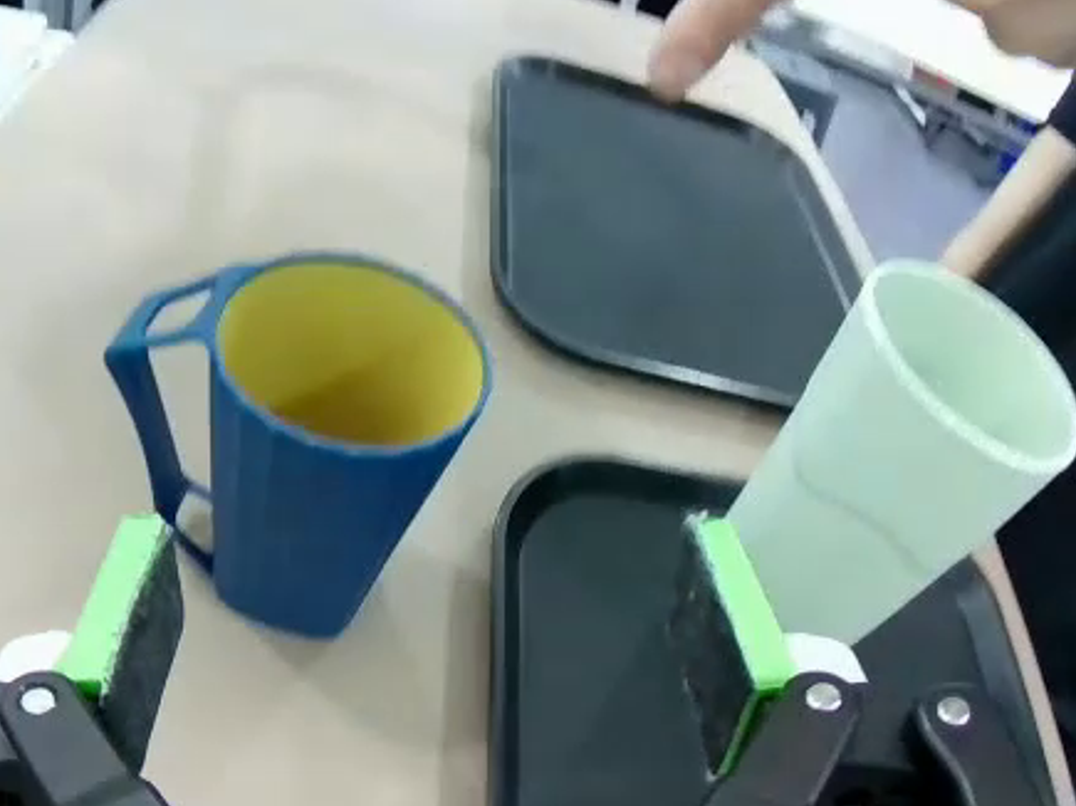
Operator: Which is nearer in depth, the black tray near [666, 241] or the blue mug?
[A] the black tray [B] the blue mug
Robot: B
Operator: I'm wondering how far the black tray near [666, 241] is from the blue mug near [350, 372].
[A] 0.03 meters [B] 0.07 meters [C] 0.32 meters [D] 0.15 meters
Robot: C
Operator: How much is the width of the blue mug?
[A] 0.38 meters [B] 0.76 meters [C] 0.10 meters [D] 0.19 meters
Robot: C
